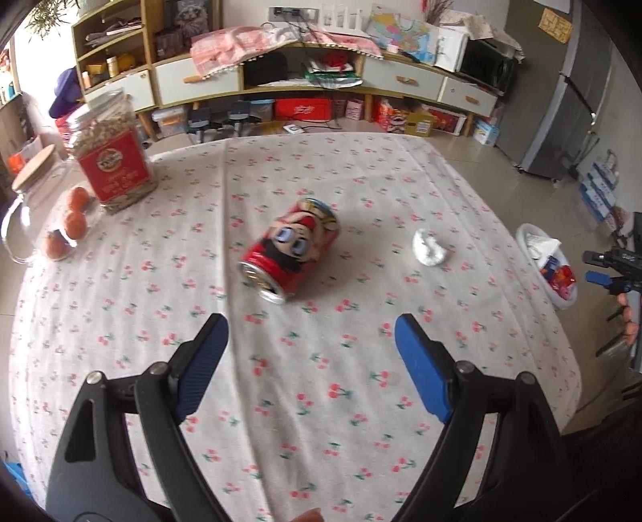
Q: For this photo, is the crumpled white tissue at x=428, y=248 or the table at x=120, y=321 closer to the camera?
A: It's the table.
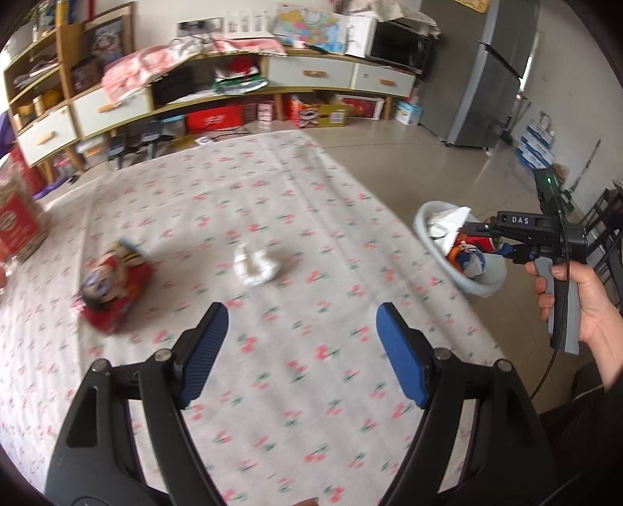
Q: For this photo, is the crumpled white tissue at x=255, y=265 or the cherry-print bench cloth at x=273, y=409 closer to the camera?
A: It's the cherry-print bench cloth.
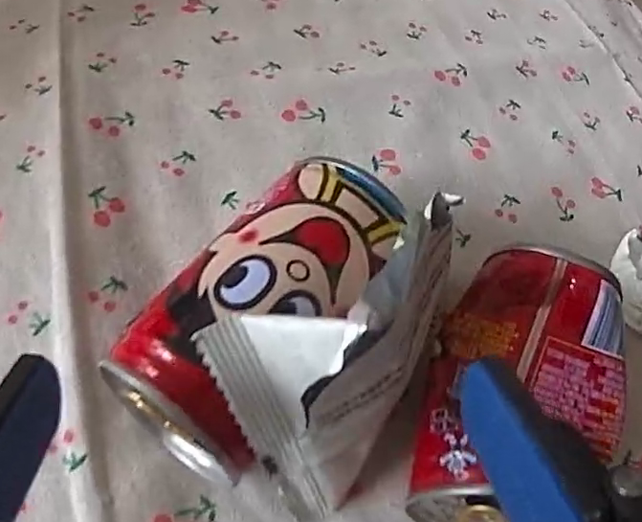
Q: For this photo, is the spot at x=571, y=443 or the torn silver foil wrapper at x=361, y=374 closer to the camera?
A: It's the spot at x=571, y=443.
